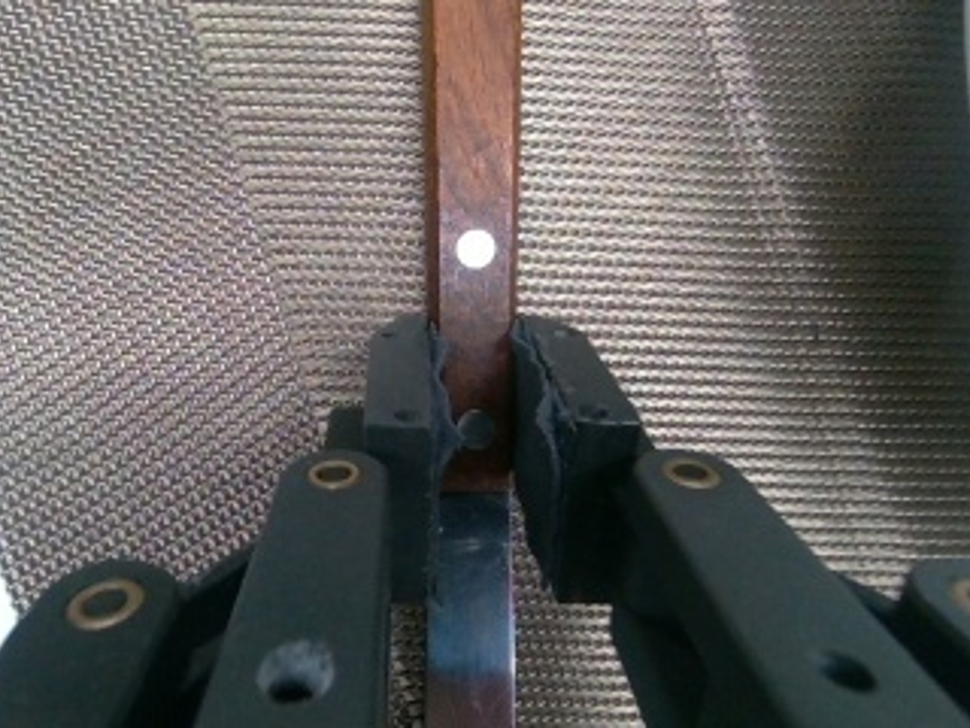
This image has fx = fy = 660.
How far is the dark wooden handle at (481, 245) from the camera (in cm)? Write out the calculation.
True span ≈ 1.2 cm
Opposite edges: (428, 245), (513, 245)
Span in pixels = 513 - 428 = 85 px
Depth = focal length * true span / span in pixels = 660 * 1.2 / 85 = 9.3 cm
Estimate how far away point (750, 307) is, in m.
0.12
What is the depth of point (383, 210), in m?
0.11
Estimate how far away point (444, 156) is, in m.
0.09
